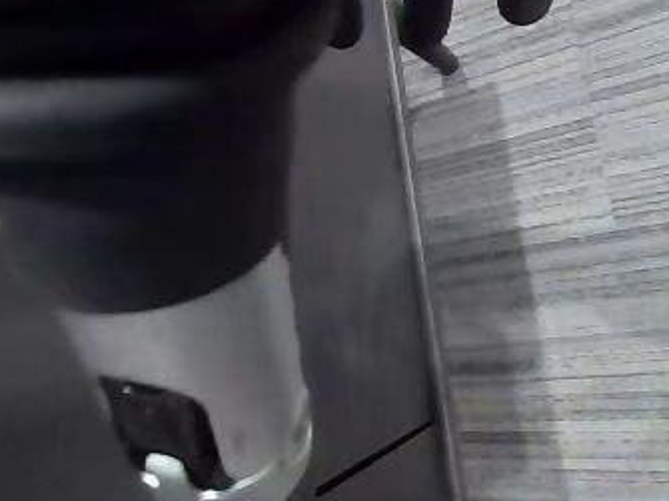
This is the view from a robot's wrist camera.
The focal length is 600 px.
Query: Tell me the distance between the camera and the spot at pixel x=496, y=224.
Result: ~0.634 m
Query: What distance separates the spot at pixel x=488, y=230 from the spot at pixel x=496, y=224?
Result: ~0.011 m
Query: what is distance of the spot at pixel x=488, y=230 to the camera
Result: ~0.640 m
